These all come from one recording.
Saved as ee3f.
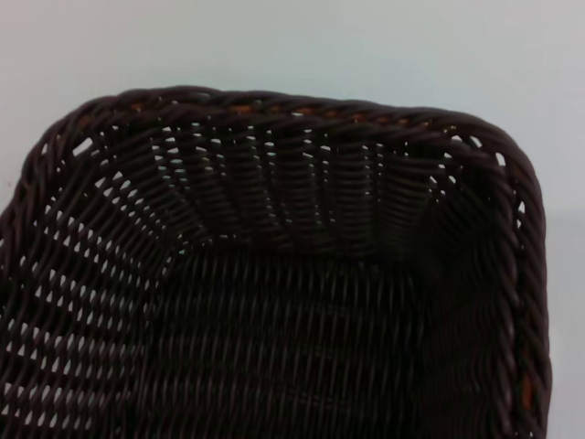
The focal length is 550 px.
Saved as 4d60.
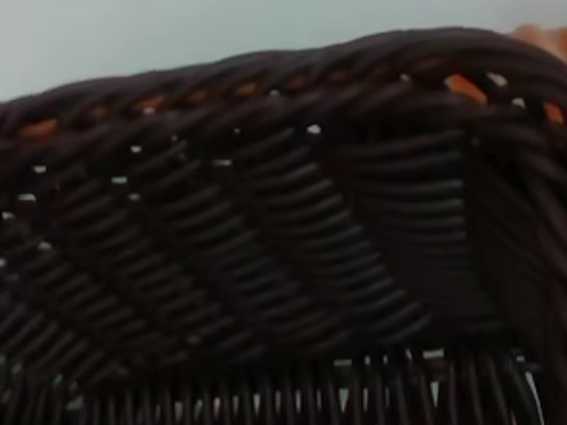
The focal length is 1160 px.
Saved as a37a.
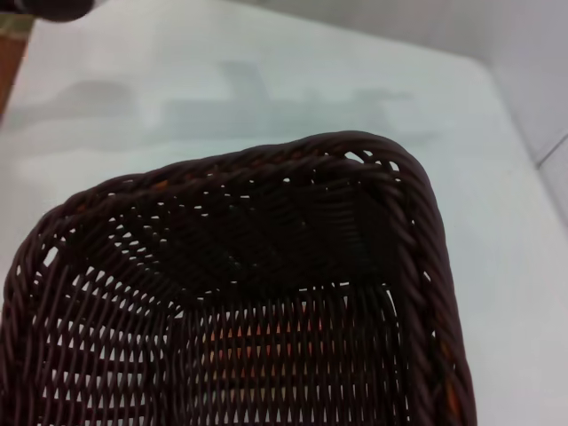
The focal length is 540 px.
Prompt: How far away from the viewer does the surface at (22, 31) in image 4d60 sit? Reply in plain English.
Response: The camera is 45.0 centimeters from the surface at (22, 31) in image 4d60.

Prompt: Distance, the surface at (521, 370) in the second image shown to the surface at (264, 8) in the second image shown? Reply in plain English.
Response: About 16.9 centimeters.

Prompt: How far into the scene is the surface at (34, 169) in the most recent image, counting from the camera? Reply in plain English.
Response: It's roughly 46.4 centimeters from the lens.

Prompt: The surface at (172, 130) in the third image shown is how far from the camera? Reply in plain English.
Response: Somewhere near 54.0 centimeters.

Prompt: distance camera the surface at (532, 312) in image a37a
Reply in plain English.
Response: 54.0 centimeters, roughly.

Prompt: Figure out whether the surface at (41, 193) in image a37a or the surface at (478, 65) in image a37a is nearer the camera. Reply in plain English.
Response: It's the surface at (41, 193) in image a37a.

